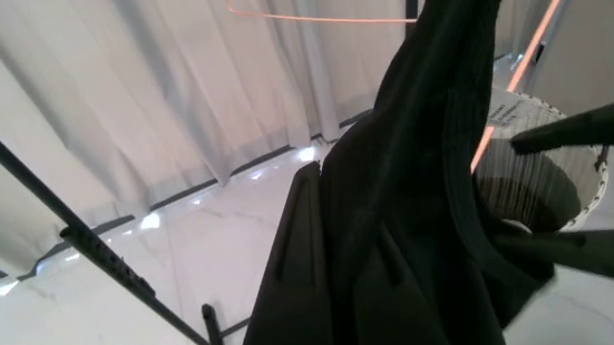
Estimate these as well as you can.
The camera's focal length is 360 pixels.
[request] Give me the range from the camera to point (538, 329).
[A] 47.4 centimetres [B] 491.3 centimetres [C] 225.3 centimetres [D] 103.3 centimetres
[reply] [D] 103.3 centimetres
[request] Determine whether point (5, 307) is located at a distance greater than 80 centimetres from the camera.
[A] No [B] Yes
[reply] [B] Yes
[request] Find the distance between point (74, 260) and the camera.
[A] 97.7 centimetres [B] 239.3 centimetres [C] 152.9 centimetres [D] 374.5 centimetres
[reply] [C] 152.9 centimetres
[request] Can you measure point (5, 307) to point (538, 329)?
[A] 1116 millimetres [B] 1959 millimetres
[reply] [B] 1959 millimetres
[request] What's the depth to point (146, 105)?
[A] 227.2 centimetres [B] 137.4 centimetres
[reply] [B] 137.4 centimetres
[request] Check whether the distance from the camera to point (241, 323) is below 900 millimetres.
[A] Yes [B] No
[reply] [B] No
